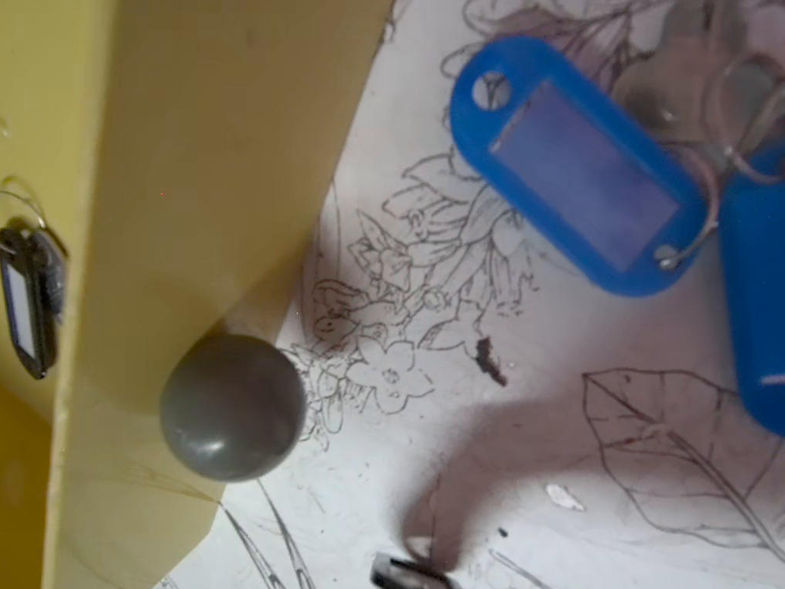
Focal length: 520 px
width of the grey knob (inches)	1.0
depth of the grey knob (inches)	3.9
